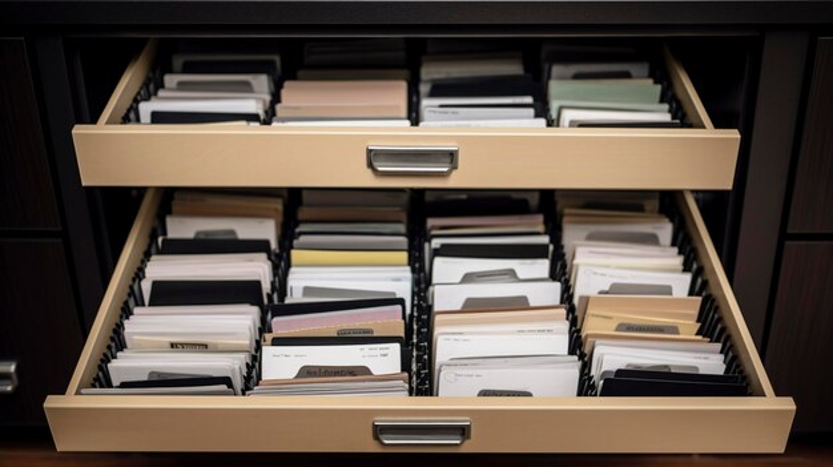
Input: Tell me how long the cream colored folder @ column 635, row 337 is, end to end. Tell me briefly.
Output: Approximately 0.13 meters.
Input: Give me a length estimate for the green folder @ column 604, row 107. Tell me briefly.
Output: Roughly 0.13 meters at its longest.
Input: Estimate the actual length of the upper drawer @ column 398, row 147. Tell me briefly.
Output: About 0.67 meters.
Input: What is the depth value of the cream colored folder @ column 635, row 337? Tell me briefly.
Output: It's roughly 1.34 meters from the lens.
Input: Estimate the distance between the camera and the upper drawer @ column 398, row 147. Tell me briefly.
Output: Somewhere near 1.27 meters.
